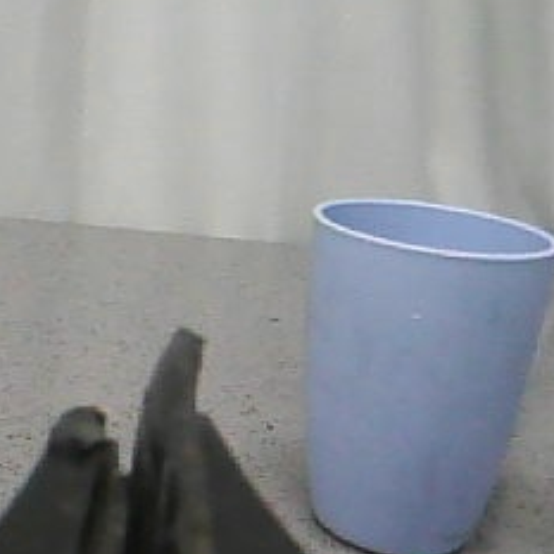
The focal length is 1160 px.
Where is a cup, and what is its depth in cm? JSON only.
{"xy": [426, 293], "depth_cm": 34.7}
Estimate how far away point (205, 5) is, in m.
0.77
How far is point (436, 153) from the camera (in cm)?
79.7
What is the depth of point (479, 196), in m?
0.80
